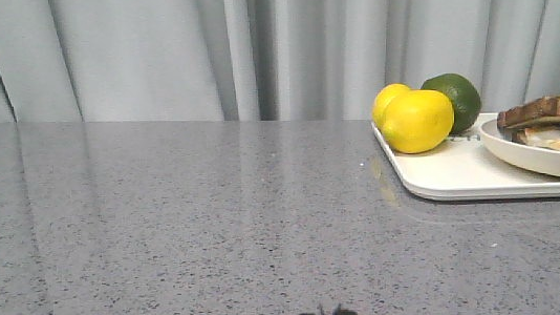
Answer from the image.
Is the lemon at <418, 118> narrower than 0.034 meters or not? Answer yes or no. no
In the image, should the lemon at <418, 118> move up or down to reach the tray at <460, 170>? down
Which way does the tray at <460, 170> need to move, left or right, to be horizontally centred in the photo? left
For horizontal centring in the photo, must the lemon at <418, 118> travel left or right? left
